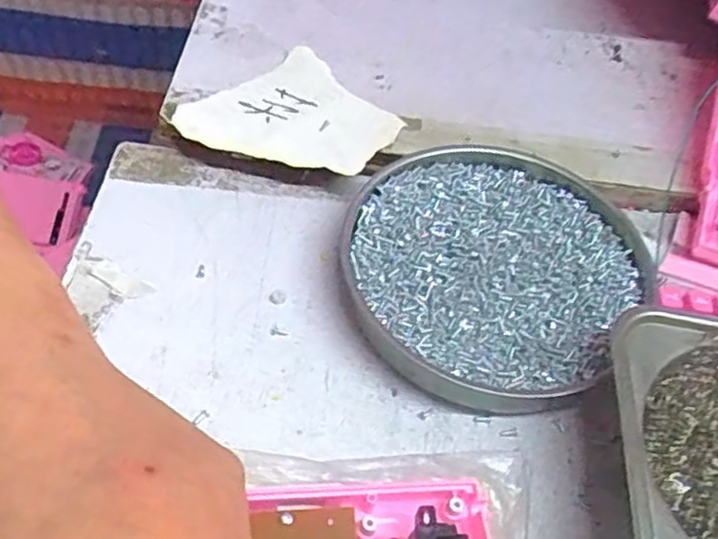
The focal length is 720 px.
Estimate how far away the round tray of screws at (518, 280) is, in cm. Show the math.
Edges: (341, 270), (656, 270)
Physical size ~ 14.3 cm
Apparent size = 656 - 341 = 315 px
Depth = focal length * physical size / apparent size = 720 * 14.3 / 315 = 32.7 cm
